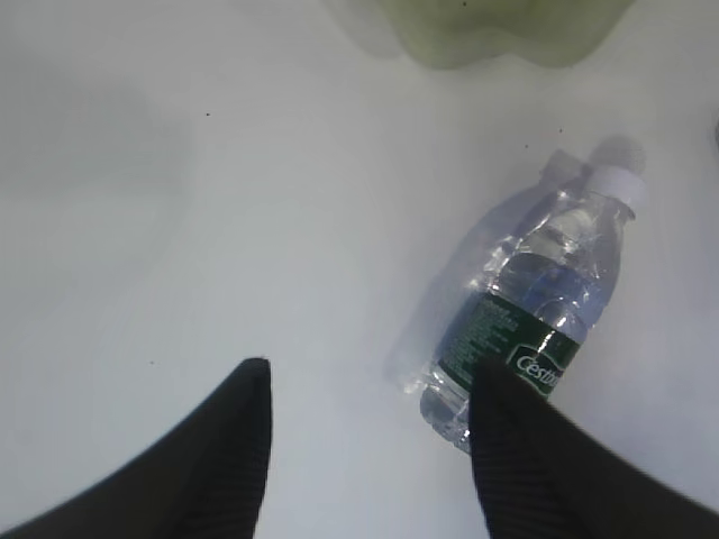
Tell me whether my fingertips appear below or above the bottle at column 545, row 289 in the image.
below

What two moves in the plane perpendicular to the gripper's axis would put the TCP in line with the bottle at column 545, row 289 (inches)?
right by 3.8 inches, then down by 2.1 inches

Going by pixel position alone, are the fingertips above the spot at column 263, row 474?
yes

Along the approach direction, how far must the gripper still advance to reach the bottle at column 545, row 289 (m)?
around 0.168 metres

